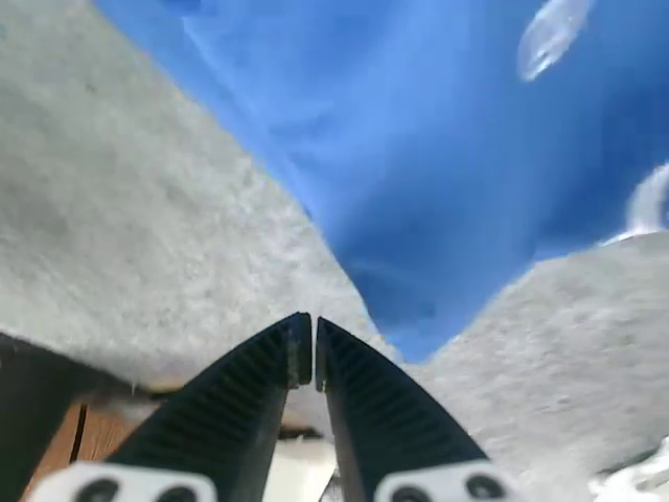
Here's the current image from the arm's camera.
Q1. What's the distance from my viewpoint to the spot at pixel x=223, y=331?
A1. The camera is separated from the spot at pixel x=223, y=331 by 8.0 in.

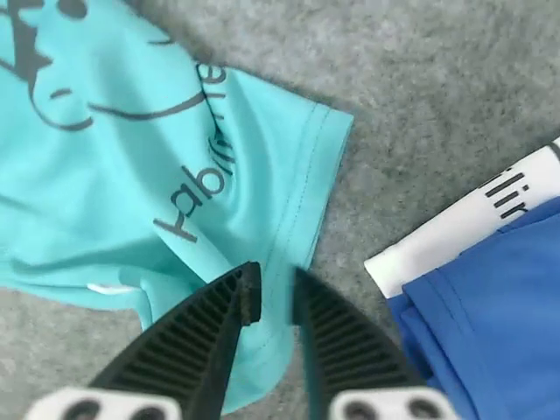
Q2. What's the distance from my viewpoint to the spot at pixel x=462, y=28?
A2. The camera is separated from the spot at pixel x=462, y=28 by 7.0 in.

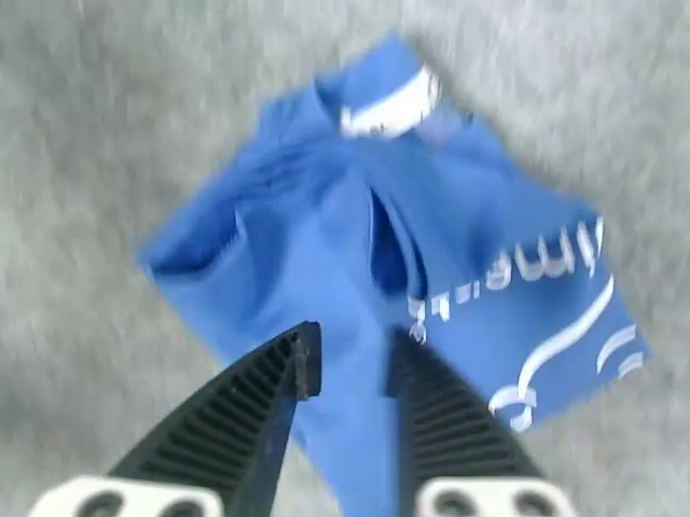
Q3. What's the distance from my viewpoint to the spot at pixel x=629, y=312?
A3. The camera is separated from the spot at pixel x=629, y=312 by 8.2 in.

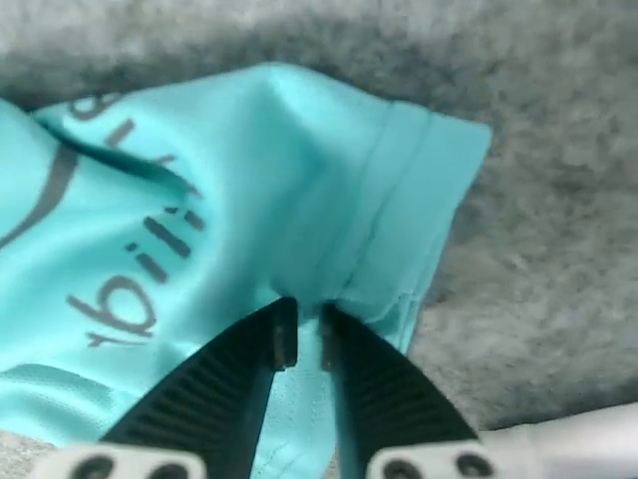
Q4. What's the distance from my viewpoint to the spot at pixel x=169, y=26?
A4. The camera is separated from the spot at pixel x=169, y=26 by 3.1 in.

